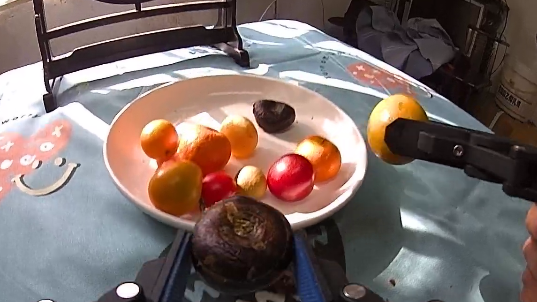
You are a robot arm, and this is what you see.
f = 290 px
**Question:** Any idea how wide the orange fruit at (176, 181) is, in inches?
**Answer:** 1.5 inches.

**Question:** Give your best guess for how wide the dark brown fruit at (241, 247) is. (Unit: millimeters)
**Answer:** 41 millimeters.

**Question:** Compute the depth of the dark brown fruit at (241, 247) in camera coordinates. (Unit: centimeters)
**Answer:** 10.4 centimeters.

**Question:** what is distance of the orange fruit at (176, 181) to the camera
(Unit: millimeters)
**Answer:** 197 millimeters.

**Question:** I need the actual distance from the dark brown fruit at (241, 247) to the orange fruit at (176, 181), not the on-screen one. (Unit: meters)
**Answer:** 0.104 meters.

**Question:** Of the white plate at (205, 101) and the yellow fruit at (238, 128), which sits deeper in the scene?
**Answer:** The white plate.

